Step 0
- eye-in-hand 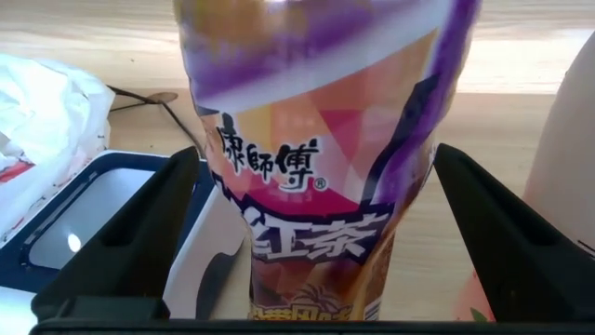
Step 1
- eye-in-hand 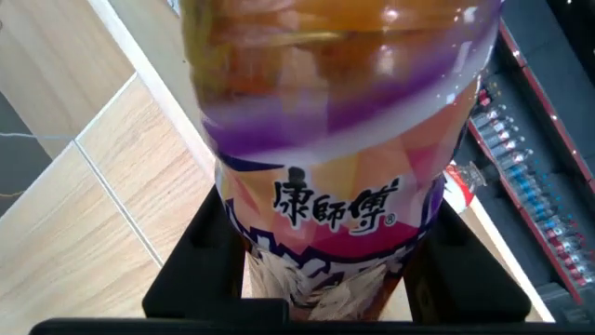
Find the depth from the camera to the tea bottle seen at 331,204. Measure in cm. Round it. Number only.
6
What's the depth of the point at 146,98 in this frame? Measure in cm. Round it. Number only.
30
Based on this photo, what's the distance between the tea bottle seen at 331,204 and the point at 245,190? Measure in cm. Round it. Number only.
2
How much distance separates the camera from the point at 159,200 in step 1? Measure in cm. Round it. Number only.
33
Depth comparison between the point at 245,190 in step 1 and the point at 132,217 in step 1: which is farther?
point at 132,217 in step 1
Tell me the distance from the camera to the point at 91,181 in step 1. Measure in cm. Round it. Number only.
37
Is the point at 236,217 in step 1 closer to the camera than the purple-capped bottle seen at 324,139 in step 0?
no
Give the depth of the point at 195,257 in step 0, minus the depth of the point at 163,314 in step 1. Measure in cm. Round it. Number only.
9
